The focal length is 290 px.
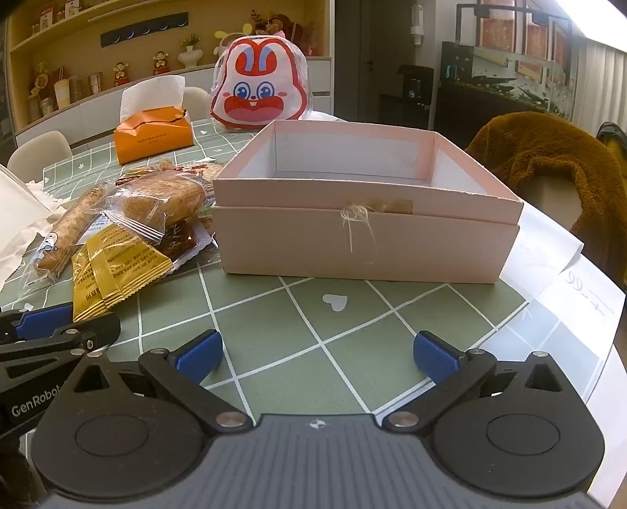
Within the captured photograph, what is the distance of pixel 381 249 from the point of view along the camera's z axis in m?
0.179

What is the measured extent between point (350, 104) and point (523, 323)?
2.577 m

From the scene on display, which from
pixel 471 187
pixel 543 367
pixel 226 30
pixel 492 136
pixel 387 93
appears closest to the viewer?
pixel 543 367

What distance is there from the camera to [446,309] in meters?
0.173

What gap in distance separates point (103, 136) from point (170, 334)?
138.7 cm

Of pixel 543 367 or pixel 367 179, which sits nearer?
pixel 543 367

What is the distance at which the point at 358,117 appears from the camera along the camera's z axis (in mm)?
2353

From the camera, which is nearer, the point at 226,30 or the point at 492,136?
the point at 492,136

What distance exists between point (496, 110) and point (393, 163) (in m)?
1.853

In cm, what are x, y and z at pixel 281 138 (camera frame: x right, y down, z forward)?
(-4.3, -15.0, 32.3)

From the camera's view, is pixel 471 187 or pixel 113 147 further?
pixel 113 147

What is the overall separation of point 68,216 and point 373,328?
31.3 cm

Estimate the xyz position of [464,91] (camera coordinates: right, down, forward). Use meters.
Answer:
(1.079, -1.269, 1.662)

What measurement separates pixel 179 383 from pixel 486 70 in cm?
248.5

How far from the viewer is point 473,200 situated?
155mm

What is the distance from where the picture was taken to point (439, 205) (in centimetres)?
15.9

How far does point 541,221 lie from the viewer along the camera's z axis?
0.266 m

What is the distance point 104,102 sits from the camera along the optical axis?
0.907 meters

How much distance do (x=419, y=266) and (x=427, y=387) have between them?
0.081 m

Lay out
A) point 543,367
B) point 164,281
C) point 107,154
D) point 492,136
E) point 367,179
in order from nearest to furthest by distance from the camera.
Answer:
1. point 543,367
2. point 164,281
3. point 367,179
4. point 107,154
5. point 492,136

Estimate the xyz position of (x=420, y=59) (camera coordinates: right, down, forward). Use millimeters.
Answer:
(846, -1681, 1851)

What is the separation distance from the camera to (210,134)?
0.547 m

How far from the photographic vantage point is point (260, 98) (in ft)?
1.658
